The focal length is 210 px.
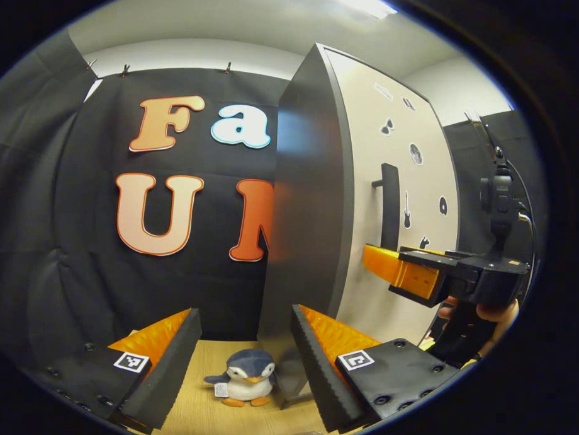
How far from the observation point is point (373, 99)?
290mm

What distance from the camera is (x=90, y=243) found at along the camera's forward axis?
17.37 inches

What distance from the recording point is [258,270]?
2.045 ft

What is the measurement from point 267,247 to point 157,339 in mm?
558

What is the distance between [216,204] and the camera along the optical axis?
59.1cm

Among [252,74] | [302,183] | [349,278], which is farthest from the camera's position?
[252,74]

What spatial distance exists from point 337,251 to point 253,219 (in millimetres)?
416

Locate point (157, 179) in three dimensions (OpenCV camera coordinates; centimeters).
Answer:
(-42.1, -14.3, 53.7)

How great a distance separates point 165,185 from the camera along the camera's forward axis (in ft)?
1.79

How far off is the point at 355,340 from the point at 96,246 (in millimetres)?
791

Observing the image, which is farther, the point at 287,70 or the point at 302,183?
the point at 287,70

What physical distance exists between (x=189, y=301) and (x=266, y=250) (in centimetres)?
32.8

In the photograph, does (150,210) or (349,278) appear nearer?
(349,278)

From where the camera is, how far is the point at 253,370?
10.55 inches

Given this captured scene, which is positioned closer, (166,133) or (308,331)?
(308,331)

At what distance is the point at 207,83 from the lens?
654 millimetres

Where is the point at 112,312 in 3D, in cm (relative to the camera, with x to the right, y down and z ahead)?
(-63.4, 42.2, 45.4)

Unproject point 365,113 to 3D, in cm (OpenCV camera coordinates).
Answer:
(13.8, -18.9, 27.6)

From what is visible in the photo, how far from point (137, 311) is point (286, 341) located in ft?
1.85

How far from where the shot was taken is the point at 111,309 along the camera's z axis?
0.45m

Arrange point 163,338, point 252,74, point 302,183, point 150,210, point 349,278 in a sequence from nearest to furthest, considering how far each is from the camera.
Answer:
point 163,338, point 349,278, point 302,183, point 150,210, point 252,74

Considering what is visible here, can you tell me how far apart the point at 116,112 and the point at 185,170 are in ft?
1.60

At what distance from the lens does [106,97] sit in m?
0.45
